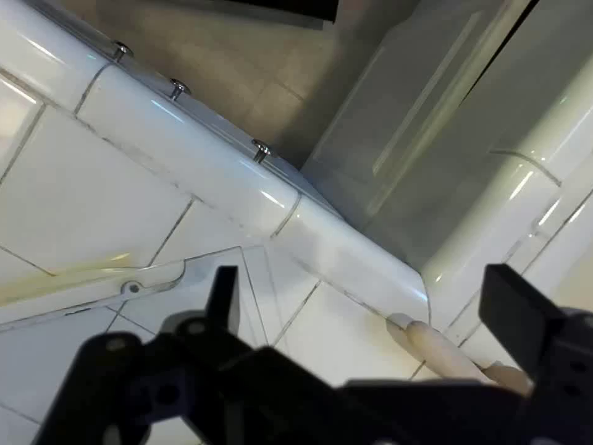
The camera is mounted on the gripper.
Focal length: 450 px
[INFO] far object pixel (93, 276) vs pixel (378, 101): pixel (378, 101)
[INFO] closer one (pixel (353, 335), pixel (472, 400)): pixel (472, 400)
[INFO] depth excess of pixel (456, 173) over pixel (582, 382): 13.4 inches
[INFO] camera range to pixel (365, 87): 40.3 inches
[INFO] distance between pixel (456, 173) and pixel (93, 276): 12.8 inches
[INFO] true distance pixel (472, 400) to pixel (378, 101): 31.4 inches
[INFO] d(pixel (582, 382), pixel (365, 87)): 39.2 inches
